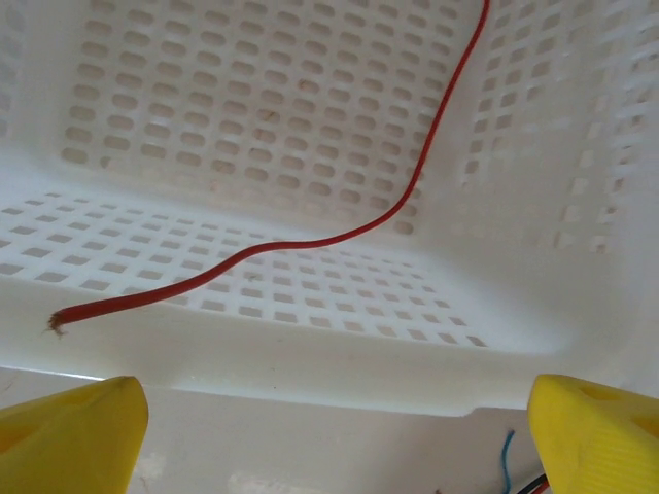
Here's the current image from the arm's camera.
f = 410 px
Question: Find the gripper displacement, left-right and up-down in the camera view, that aligns it with the white basket at x=177, y=133. No need to be exact.
Answer: I'd say 3 inches to the left and 2 inches up.

Question: how far ahead of the gripper tips is the white basket at x=177, y=133 along its axis
No need to be exact.
Answer: The white basket at x=177, y=133: 5 inches.

